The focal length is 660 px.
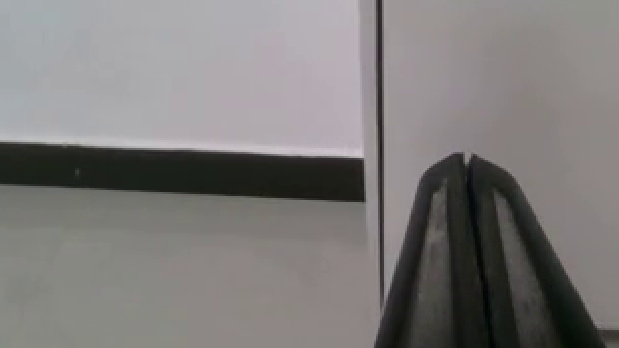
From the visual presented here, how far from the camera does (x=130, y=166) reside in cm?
81.6

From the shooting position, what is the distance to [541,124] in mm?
379

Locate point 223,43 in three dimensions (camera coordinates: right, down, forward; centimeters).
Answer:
(-8.4, -13.1, 69.3)

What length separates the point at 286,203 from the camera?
803 mm

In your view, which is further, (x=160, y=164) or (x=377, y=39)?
(x=160, y=164)

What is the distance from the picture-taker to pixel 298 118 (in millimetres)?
742

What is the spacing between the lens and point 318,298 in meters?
0.717

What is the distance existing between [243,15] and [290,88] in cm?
9.1

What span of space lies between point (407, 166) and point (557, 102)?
0.333 ft

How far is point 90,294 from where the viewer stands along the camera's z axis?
0.753m

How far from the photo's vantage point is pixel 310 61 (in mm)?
689

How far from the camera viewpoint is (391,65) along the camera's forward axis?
365 millimetres

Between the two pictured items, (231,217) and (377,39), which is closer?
(377,39)

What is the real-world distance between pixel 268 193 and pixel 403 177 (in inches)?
15.92

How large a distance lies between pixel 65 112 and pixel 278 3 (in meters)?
0.295

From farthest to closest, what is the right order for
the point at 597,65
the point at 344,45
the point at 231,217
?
the point at 231,217
the point at 344,45
the point at 597,65

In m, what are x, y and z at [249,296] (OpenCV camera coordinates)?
(-0.064, 0.134, 0.729)

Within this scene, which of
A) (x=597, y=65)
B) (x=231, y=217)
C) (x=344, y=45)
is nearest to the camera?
(x=597, y=65)

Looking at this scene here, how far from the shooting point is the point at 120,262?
0.776 metres

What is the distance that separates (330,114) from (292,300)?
0.679 feet

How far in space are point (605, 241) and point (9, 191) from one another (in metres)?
0.712

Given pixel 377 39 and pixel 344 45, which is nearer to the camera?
pixel 377 39

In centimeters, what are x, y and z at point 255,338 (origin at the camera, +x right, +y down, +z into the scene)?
(-5.5, 17.2, 69.4)
